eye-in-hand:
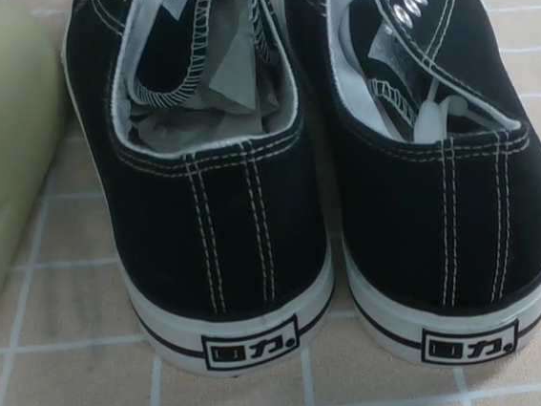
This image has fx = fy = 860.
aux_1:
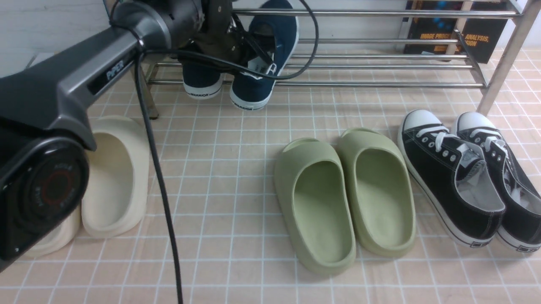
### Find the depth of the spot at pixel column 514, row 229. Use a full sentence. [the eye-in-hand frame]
The range from the camera to the spot at pixel column 514, row 229 is 249 millimetres.

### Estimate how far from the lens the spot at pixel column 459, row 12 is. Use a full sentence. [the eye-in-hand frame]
In camera coordinates, the spot at pixel column 459, row 12 has a depth of 292 millimetres.

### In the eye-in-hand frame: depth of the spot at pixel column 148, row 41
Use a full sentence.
In camera coordinates, the spot at pixel column 148, row 41 has a depth of 305 millimetres.

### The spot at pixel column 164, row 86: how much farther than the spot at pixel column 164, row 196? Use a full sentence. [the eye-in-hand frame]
The depth gap between the spot at pixel column 164, row 196 and the farther spot at pixel column 164, row 86 is 56 millimetres.

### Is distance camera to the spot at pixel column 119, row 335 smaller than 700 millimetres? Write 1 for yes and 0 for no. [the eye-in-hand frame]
1

